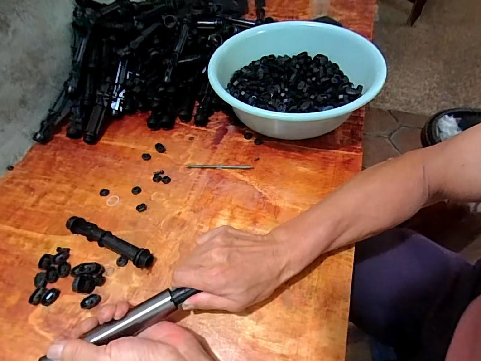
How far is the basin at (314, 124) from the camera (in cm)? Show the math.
Edge pixels: (208, 76), (386, 76)
Real size: about 34.5 cm
Size in pixels = 386 - 208 = 178 px
Focal length: about 280 px
Distance = focal length * real size / size in pixels = 280 * 34.5 / 178 = 54.3 cm
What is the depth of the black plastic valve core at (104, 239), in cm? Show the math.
Edge pixels: (66, 221), (153, 263)
Real size: about 13.7 cm
Size in pixels = sqrt((153 - 66)^2 + (263 - 221)^2) = 97 px
Distance = focal length * real size / size in pixels = 280 * 13.7 / 97 = 39.5 cm
